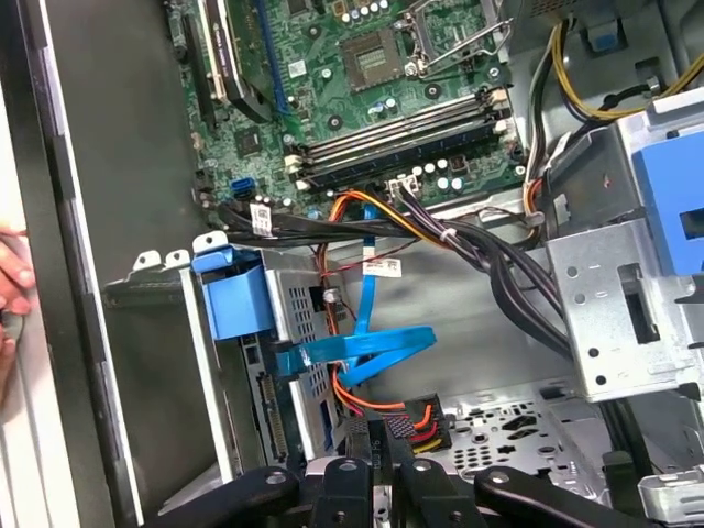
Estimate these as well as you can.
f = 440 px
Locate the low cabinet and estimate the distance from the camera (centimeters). not found
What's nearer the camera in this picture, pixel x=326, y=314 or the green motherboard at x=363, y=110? pixel x=326, y=314
